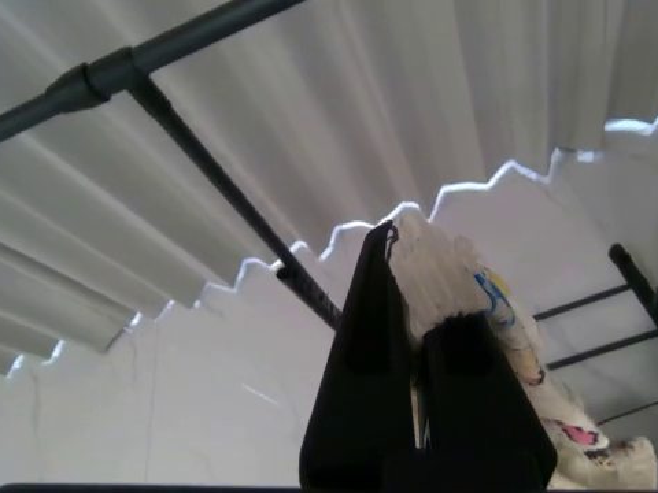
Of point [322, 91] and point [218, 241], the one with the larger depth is point [218, 241].
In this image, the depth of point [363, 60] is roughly 109.4 cm.
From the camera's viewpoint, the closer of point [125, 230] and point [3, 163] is point [3, 163].
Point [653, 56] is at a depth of 117.0 cm.
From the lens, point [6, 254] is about 137.8 cm away.
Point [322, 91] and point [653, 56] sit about 93.2 cm from each other.
